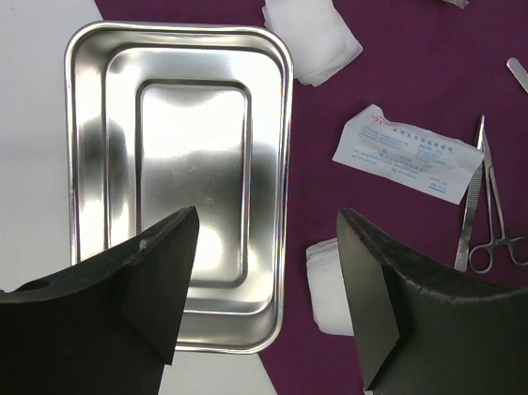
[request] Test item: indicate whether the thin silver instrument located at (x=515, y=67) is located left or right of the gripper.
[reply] right
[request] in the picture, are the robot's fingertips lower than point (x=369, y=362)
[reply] no
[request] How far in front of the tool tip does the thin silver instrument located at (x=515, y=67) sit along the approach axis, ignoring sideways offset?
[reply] 16.8 cm
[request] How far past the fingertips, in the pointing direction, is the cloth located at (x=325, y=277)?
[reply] 4.2 cm
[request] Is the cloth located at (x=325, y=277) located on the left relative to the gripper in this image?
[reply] no
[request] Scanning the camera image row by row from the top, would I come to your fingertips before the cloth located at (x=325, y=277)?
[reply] yes
